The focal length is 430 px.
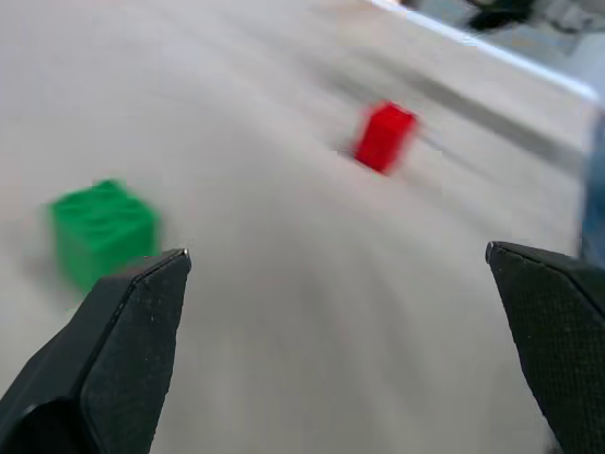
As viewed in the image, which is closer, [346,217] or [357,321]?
[357,321]

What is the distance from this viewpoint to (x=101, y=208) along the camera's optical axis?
0.176 m

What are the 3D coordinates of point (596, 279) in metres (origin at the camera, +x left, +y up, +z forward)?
(-0.051, -0.009, 0.073)

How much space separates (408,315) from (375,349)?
3.1cm

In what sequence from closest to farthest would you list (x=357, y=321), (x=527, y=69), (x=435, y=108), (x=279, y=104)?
(x=357, y=321), (x=279, y=104), (x=435, y=108), (x=527, y=69)

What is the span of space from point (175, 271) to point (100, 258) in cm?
8.5

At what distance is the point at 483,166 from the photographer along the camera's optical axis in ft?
1.250

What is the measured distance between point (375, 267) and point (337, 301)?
0.126 feet

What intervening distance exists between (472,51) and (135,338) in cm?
77.0

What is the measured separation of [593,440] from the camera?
6.5cm

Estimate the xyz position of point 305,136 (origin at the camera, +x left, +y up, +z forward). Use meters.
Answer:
(-0.003, 0.072, 0.346)

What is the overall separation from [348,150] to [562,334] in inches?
11.08

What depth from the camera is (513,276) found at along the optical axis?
9.2cm

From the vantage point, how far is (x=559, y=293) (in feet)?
0.247

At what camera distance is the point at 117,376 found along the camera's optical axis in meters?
0.064

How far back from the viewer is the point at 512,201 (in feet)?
1.132

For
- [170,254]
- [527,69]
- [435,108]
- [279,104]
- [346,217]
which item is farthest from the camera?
[527,69]

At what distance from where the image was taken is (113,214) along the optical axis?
174 mm

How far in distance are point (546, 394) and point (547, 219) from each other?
0.993ft

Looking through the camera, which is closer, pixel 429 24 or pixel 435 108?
pixel 435 108

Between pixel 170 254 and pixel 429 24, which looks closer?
pixel 170 254

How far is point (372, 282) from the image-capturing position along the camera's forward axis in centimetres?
23.5

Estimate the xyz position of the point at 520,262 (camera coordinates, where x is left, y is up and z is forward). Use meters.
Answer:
(-0.046, -0.007, 0.090)
